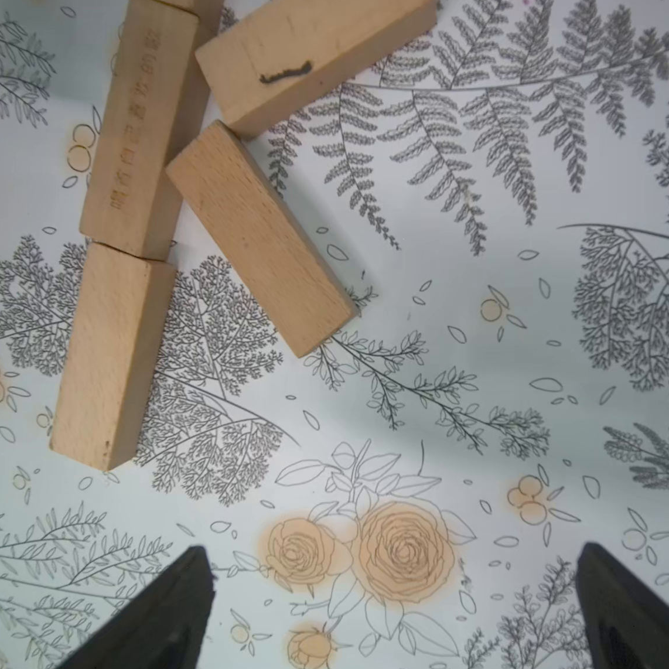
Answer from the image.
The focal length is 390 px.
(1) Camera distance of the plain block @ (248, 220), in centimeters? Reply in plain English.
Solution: The distance from the camera to the plain block @ (248, 220) is 13.4 centimeters.
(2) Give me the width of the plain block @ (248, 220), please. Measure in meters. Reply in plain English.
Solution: The breadth of the plain block @ (248, 220) is about 0.026 meters.
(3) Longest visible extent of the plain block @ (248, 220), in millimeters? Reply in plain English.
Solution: The actual length of the plain block @ (248, 220) is close to 76 millimeters.
